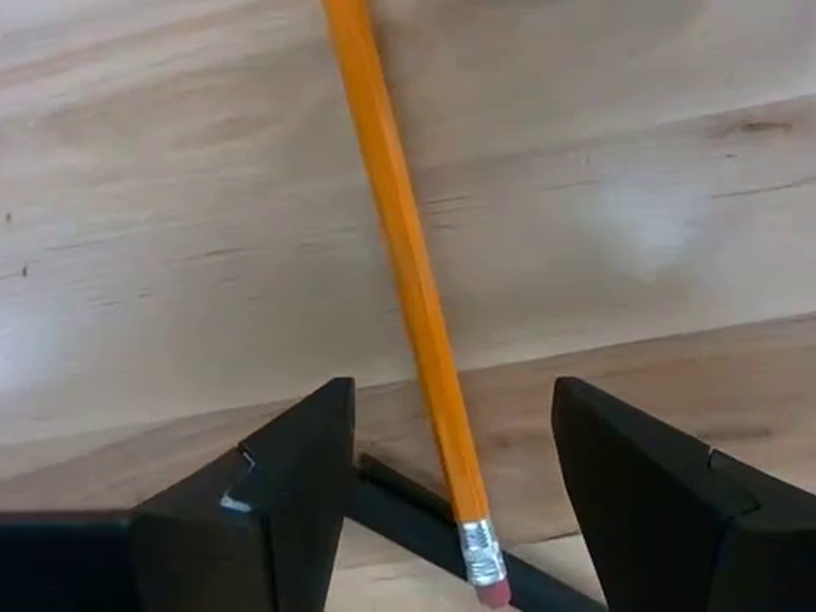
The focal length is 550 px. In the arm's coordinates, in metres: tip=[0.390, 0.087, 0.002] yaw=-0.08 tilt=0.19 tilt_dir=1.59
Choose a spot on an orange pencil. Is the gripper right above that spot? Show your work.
Orange pencil: pixel (396, 221)
Spot straight below the gripper: (464, 400)
Error right in the image ≈ -0.013 m
Error up in the image ≈ 0.037 m
Image right, in the arm's axes = (cos(yaw), sin(yaw)) = (cos(-0.08), sin(-0.08)) = (0.997, -0.080)
Image up, in the arm's axes = (-sin(yaw), cos(yaw)) = (0.080, 0.997)
Move = error right × image right + error up × image up = -0.013 × (0.997, -0.080) + 0.037 × (0.080, 0.997) = (-0.010, 0.038) m
Target = tip + move = (0.390, 0.087) + (-0.010, 0.038) = (0.380, 0.125) m
Length of the move = √((-0.010)² + 0.038²) = 0.039 m
Lined up (within 0.02 m)? 0.039 ≥ 0.02, so no
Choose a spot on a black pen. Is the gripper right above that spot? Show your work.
Black pen: pixel (403, 507)
Spot straight below the gripper: (464, 400)
Error right in the image ≈ -0.012 m
Error up in the image ≈ -0.026 m
Image right, in the arm's axes = (cos(yaw), sin(yaw)) = (cos(-0.08), sin(-0.08)) = (0.997, -0.080)
Image up, in the arm's axes = (-sin(yaw), cos(yaw)) = (0.080, 0.997)
Move = error right × image right + error up × image up = -0.012 × (0.997, -0.080) + (-0.026) × (0.080, 0.997) = (-0.014, -0.025) m
Target = tip + move = (0.390, 0.087) + (-0.014, -0.025) = (0.376, 0.062) m
Length of the move = √((-0.014)² + (-0.025)²) = 0.029 m
Lined up (within 0.02 m)? 0.029 ≥ 0.02, so no
